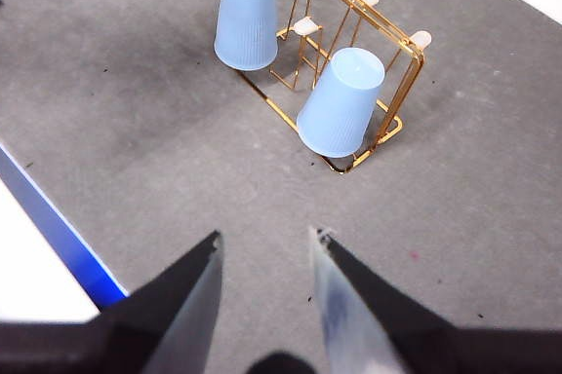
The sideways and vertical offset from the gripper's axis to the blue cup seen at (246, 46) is 3 cm left and 1 cm up.
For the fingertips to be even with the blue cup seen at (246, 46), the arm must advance 41 cm.
